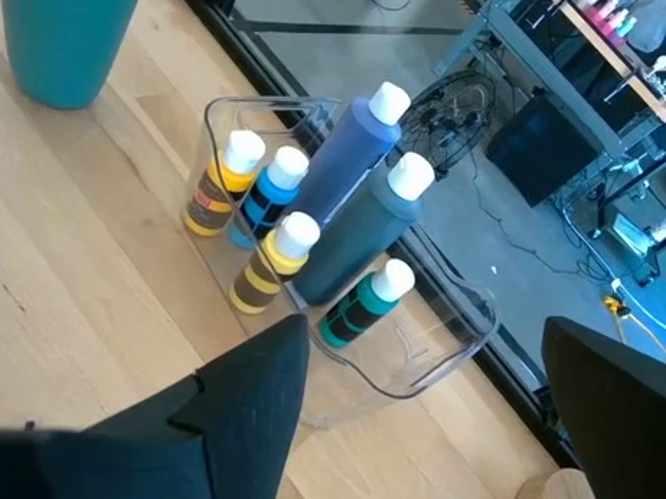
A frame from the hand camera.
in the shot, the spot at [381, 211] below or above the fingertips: above
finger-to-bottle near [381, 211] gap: 234 mm
